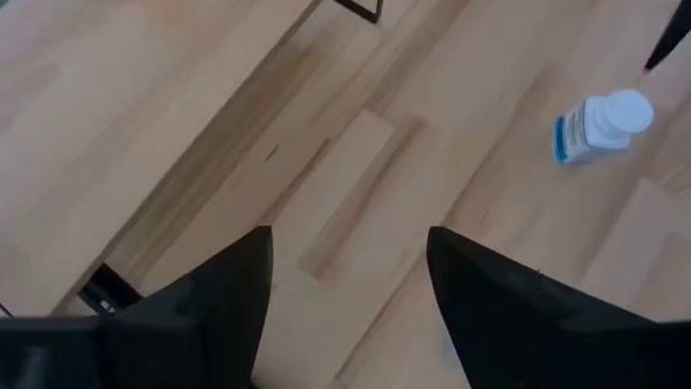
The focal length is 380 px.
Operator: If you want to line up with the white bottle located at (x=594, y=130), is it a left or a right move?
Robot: right
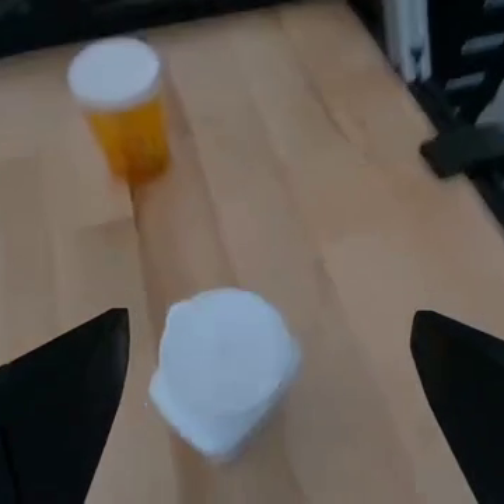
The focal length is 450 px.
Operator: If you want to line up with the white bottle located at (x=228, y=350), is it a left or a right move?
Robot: left
